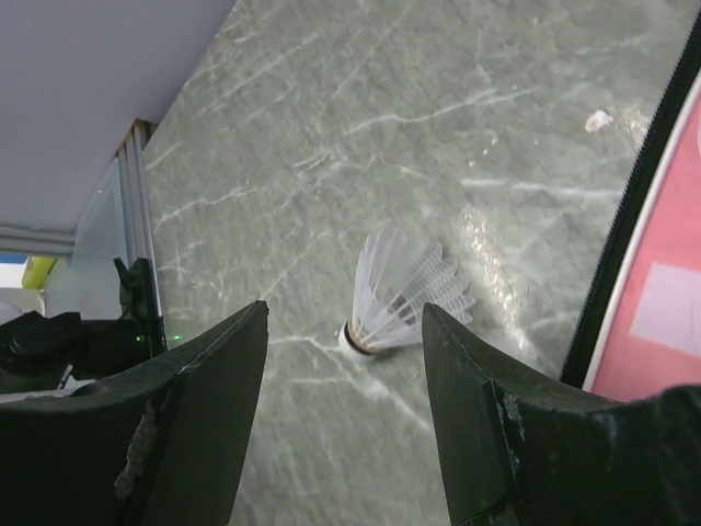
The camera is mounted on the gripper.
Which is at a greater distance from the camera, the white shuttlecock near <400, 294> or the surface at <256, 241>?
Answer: The surface at <256, 241>, it's more distant.
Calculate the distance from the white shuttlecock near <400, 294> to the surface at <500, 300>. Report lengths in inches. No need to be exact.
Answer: Best guess: 2 in.
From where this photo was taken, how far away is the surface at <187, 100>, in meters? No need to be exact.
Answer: I'd estimate 0.48 m.
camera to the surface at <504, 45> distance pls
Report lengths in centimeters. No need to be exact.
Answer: Estimated at 22 cm.
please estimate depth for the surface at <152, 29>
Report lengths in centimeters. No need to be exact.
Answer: Roughly 46 cm.
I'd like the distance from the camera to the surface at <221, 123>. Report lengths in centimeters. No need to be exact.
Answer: Its depth is about 42 cm.
